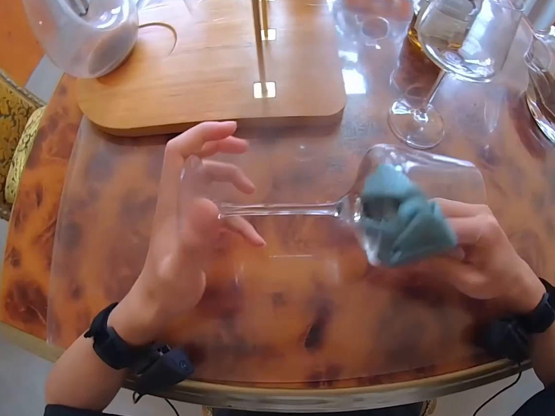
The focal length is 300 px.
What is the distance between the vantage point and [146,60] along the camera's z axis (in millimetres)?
368

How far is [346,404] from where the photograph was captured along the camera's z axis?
0.35m

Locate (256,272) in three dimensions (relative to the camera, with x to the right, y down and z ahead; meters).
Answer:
(-0.021, 0.065, 0.299)

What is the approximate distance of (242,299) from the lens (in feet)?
0.95

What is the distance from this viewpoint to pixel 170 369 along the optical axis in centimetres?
22.7

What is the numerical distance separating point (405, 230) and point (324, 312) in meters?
0.14

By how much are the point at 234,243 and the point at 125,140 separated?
0.673 feet

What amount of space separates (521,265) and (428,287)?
0.10 metres

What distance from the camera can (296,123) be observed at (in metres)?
0.34

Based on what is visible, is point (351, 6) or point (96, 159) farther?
point (351, 6)

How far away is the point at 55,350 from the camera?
0.871ft

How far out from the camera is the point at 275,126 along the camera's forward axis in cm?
34.2

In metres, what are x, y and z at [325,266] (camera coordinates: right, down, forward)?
(0.047, 0.059, 0.294)

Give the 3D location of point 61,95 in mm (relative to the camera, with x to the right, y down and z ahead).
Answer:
(-374, -188, 394)

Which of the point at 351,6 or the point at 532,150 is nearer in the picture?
the point at 532,150

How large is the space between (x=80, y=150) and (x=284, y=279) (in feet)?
1.08

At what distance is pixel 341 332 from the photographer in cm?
27.1

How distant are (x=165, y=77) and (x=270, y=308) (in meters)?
0.31

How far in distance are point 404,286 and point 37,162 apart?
532 millimetres

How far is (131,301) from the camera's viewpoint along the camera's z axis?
0.21 m
